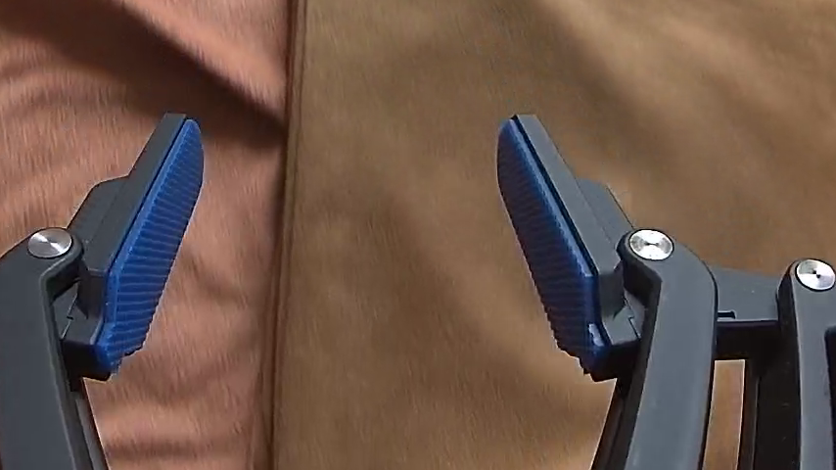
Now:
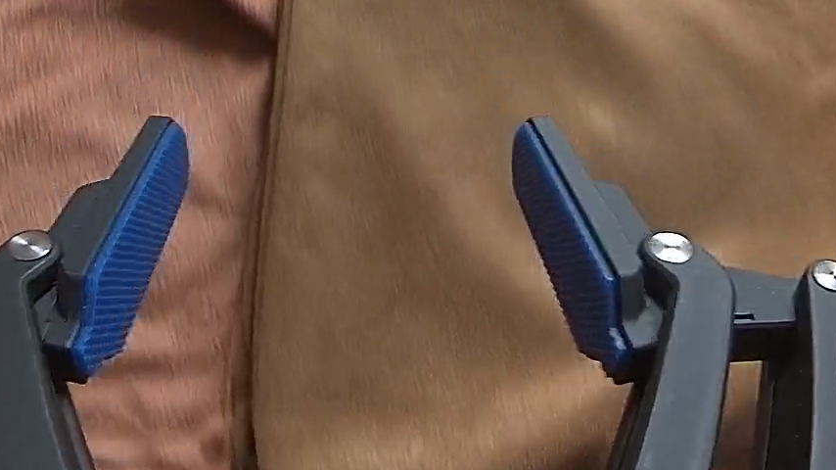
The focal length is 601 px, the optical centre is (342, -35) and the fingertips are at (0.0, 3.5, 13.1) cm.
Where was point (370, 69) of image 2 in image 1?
[383, 159]
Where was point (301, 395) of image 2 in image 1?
out of view
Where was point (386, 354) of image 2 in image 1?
[403, 444]
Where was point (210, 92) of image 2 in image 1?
[220, 182]
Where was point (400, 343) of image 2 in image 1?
[417, 430]
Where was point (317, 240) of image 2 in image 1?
[333, 341]
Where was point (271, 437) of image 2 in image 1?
out of view
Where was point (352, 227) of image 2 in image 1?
[368, 323]
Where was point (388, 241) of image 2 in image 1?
[403, 332]
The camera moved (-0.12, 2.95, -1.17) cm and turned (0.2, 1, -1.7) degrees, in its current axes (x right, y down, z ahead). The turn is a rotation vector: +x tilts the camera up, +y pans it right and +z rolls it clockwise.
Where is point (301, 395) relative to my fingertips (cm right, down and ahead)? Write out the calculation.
In image 1: out of view, so can't triangulate
Depth ≈ 14.5 cm
Right of the camera ≈ -1.2 cm
Down from the camera ≈ 12.7 cm
From the fingertips = (right, down, depth) - fingertips = (-1.2, 12.7, 14.5) - (0.0, 3.5, 13.1) = (-1.2, 9.2, 1.4) cm
Between the fingers? no
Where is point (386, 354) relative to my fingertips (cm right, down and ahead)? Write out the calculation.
In image 1: (403, 444)
Lens distortion: too large to triangulate
Depth ≈ 15.6 cm
Right of the camera ≈ 1.3 cm
Down from the camera ≈ 11.9 cm
From the fingertips = (right, down, depth) - fingertips = (1.3, 11.9, 15.6) - (0.0, 3.5, 13.1) = (1.3, 8.4, 2.5) cm
Between the fingers? no
